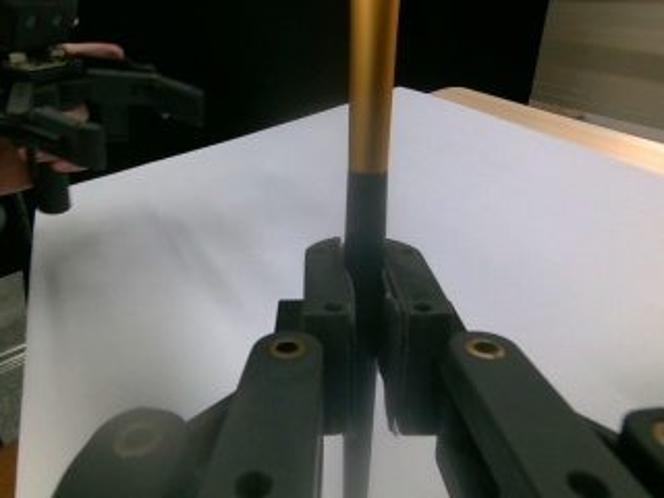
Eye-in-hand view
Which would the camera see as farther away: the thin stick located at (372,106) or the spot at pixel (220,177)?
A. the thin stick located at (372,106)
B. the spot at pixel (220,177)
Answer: B. the spot at pixel (220,177)
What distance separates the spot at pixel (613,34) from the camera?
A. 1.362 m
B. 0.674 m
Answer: A. 1.362 m
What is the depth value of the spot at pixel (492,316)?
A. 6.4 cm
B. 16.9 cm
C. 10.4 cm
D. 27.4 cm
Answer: D. 27.4 cm
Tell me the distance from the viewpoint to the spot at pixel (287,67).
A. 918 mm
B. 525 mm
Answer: A. 918 mm
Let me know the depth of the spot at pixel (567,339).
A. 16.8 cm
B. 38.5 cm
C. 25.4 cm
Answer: C. 25.4 cm
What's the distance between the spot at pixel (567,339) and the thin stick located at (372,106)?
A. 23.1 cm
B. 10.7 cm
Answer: A. 23.1 cm
